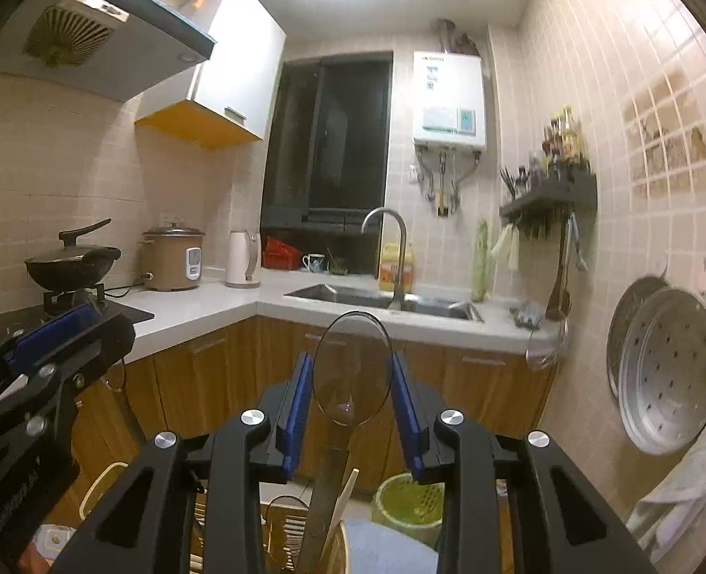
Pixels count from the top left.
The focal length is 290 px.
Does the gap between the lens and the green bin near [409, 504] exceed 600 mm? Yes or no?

Yes

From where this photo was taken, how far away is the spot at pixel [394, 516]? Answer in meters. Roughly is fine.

Approximately 0.83 m.

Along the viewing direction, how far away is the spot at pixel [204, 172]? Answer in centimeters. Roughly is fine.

About 129 cm.

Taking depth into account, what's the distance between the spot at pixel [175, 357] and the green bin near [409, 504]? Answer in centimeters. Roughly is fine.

My estimate is 96 cm.

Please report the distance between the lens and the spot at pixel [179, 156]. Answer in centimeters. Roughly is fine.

The spot at pixel [179, 156] sits about 110 cm away.

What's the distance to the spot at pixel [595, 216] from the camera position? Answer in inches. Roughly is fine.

About 23 in from the camera.

